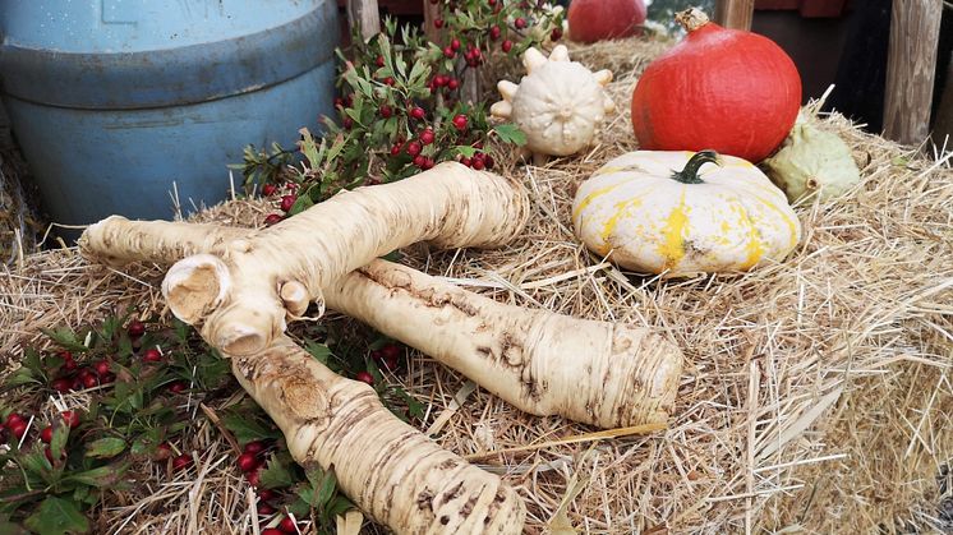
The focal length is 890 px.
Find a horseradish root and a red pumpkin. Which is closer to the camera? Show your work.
Horseradish root: pixel (472, 332), depth ≈ 55.3 cm
Red pumpkin: pixel (717, 93), depth ≈ 71.1 cm
Compare the depths: 55.3 < 71.1
Closer to the camera: horseradish root
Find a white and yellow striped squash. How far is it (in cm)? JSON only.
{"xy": [685, 215], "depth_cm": 60.9}
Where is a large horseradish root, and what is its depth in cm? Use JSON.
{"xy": [320, 250], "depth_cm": 50.7}
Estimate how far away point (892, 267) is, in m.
0.651
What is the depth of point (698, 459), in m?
0.520
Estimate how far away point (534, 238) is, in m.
0.704
